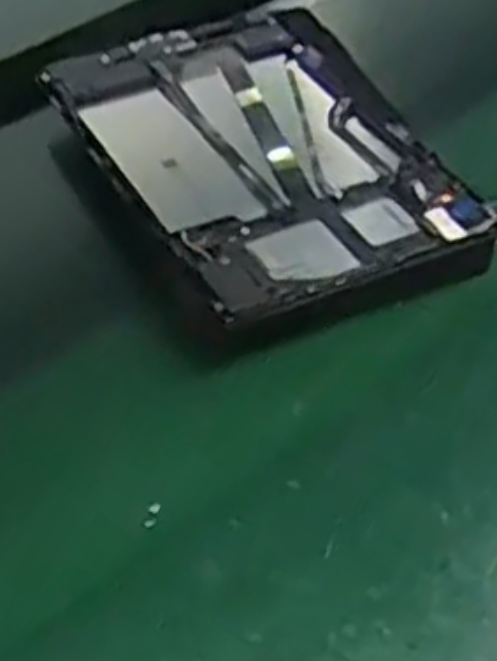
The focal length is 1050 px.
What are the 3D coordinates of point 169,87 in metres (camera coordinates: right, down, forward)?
(-0.045, -0.134, 0.606)

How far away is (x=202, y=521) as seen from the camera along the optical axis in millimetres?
403

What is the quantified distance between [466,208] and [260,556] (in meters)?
0.22

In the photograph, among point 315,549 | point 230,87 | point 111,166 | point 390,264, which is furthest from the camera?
point 230,87

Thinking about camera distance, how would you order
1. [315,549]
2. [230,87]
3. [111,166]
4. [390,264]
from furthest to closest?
[230,87]
[111,166]
[390,264]
[315,549]

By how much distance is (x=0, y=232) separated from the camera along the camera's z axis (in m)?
0.71

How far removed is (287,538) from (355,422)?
2.60 inches

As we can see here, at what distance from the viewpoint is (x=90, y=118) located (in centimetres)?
58.2

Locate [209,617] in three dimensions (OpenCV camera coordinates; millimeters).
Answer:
(-14, 102, 366)

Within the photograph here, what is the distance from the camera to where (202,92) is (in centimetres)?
60.7

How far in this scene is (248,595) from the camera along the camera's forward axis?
373 mm

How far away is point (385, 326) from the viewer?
473 mm

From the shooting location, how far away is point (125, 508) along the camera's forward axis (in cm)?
42.0

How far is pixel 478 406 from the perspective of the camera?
0.45m

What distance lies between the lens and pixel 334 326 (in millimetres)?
469

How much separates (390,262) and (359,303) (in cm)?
2.8

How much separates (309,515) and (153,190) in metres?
0.21

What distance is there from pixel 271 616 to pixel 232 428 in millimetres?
92

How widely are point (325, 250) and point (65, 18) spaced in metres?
1.26

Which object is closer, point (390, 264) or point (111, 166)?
point (390, 264)

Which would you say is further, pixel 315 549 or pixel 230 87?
pixel 230 87

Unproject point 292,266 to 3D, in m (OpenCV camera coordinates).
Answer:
(0.020, -0.029, 0.489)
